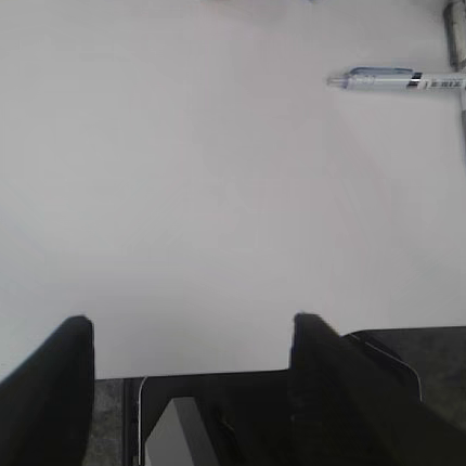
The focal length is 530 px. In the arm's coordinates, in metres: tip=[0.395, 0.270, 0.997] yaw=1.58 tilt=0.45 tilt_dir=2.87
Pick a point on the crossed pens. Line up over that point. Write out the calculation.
Crossed pens: at (461, 78)
Going straight down, the gripper lands at: (142, 282)
Offset right in the picture ≈ 0.217 m
Offset up in the picture ≈ 0.140 m
Picture right, in the arm's axes = (cos(yaw), sin(yaw)) = (cos(1.58), sin(1.58)) = (-0.009, 1.000)
Picture up, in the arm's axes = (-sin(yaw), cos(yaw)) = (-1.000, -0.009)
Move = offset right * picture right + offset up * picture up = 0.217 * (-0.009, 1.000) + 0.140 * (-1.000, -0.009) = (-0.142, 0.216) m
Target = tip + move = (0.395, 0.270) + (-0.142, 0.216) = (0.253, 0.486) m
Distance to move = sqrt((-0.142)^2 + 0.216^2) = 0.258 m
Lined up before moving (within 0.02 m)? 0.258 >= 0.02, so no
